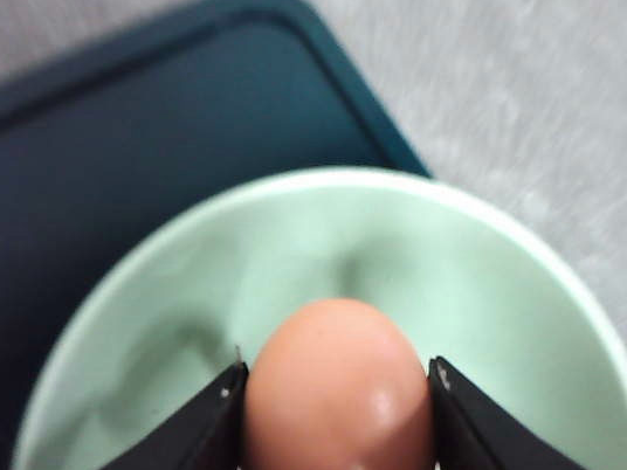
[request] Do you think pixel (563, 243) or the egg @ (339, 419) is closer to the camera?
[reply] The egg @ (339, 419)
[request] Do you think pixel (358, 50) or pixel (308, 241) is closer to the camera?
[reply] Pixel (308, 241)
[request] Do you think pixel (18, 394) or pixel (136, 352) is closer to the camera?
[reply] Pixel (136, 352)
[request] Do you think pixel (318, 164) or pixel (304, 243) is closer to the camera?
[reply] Pixel (304, 243)
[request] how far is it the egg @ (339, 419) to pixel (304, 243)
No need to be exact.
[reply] ~55 mm
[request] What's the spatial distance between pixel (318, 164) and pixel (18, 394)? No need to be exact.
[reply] ~117 mm
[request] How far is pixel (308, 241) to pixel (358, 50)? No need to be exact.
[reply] ~99 mm
